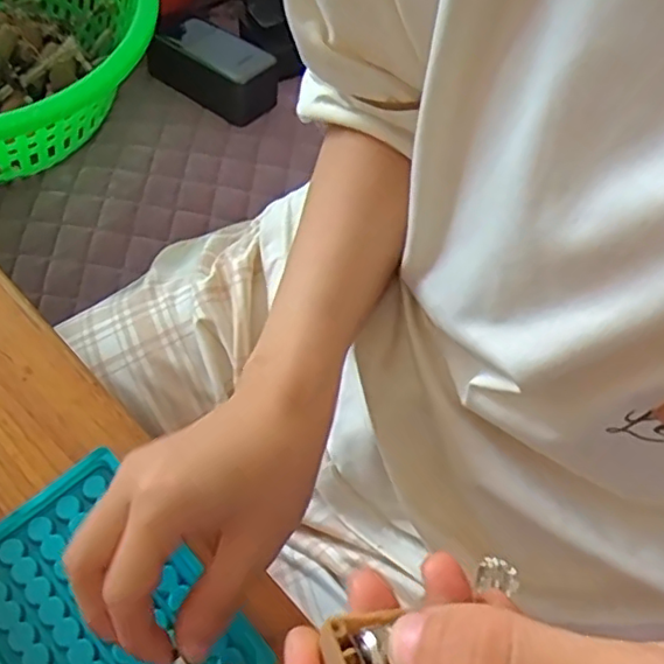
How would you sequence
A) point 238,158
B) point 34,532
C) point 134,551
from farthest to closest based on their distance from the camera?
point 238,158 → point 34,532 → point 134,551

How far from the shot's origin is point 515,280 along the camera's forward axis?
24.9cm

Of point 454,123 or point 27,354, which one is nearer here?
point 454,123

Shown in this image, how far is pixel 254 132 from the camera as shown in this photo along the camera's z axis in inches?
23.32

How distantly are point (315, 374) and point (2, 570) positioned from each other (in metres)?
0.172

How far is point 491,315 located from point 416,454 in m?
0.097

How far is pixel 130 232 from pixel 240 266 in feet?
0.528

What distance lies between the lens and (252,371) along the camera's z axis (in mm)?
294

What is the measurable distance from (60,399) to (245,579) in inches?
6.38

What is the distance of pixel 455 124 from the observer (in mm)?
254

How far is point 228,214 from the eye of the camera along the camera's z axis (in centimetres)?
55.2

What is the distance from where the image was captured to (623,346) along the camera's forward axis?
23.3 cm

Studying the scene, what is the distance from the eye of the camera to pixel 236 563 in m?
0.252

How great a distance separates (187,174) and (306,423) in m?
0.348

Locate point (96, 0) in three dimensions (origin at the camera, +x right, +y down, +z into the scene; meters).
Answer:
(-0.221, -0.312, 0.596)

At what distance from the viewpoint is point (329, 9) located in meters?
0.281

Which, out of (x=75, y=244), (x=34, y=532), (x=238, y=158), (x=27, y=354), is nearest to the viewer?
(x=34, y=532)

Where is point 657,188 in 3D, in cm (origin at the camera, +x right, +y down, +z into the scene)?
(9.2, -4.1, 20.3)

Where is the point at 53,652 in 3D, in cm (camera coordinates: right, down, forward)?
(-12.3, 14.1, 28.7)

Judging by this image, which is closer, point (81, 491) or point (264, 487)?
point (264, 487)

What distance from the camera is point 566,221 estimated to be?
0.225 metres

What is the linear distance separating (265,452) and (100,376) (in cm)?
18.2

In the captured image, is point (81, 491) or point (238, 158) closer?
point (81, 491)
